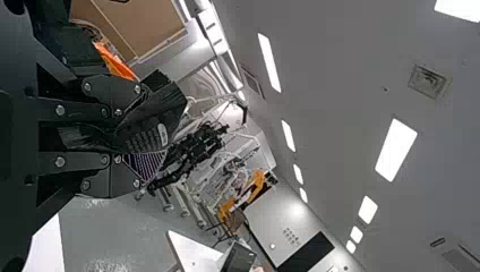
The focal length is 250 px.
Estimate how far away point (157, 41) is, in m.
3.61
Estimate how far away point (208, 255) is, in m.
1.32
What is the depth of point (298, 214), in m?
8.01
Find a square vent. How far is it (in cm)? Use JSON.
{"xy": [429, 83], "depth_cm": 199.6}
